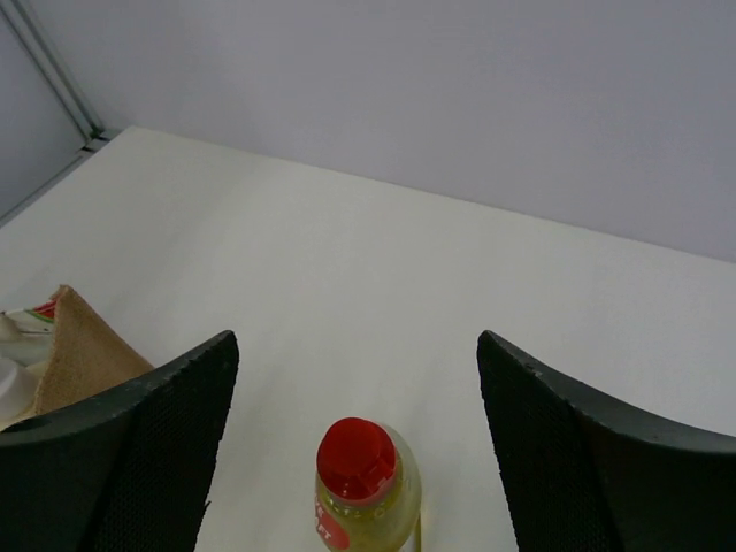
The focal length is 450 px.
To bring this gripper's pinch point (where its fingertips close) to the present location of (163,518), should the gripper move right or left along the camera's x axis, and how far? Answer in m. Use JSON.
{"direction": "left", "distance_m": 0.039}

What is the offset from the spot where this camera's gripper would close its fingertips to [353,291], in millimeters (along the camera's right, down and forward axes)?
(-11, -8, 302)

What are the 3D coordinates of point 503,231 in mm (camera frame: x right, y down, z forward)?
(145, -52, 483)

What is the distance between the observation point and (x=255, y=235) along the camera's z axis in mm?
511

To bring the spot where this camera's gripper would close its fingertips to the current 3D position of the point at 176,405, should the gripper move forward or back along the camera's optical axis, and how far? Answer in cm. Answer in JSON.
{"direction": "back", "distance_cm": 5.0}

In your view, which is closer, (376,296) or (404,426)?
(404,426)

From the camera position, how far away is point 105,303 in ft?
1.538

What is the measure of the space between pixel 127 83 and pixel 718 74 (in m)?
0.659

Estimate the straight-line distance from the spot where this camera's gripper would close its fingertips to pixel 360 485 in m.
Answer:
0.051

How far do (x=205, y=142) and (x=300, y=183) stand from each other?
179 mm

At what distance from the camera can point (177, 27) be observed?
0.499m

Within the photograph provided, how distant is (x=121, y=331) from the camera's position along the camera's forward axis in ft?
1.457

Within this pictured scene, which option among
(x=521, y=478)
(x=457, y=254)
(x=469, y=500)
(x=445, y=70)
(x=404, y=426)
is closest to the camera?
(x=521, y=478)

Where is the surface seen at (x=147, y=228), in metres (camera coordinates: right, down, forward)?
(-0.263, -0.061, 0.534)

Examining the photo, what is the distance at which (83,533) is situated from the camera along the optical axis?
0.068 meters

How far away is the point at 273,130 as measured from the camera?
22.06 inches

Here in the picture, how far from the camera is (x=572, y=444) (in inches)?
3.28

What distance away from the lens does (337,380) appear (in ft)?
1.288

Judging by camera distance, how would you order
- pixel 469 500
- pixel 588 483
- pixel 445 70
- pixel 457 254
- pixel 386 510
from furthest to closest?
pixel 457 254 > pixel 445 70 > pixel 469 500 > pixel 386 510 > pixel 588 483

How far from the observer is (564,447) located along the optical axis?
0.284 ft

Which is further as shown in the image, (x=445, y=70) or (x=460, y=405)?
(x=445, y=70)

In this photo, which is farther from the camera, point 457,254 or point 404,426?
point 457,254

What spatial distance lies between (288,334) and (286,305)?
1.31 inches

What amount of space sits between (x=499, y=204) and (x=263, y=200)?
277 millimetres

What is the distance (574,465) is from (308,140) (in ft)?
1.708

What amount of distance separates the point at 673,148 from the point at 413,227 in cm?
24.7

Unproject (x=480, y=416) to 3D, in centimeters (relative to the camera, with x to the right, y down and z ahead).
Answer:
(9.0, 11.0, 36.2)
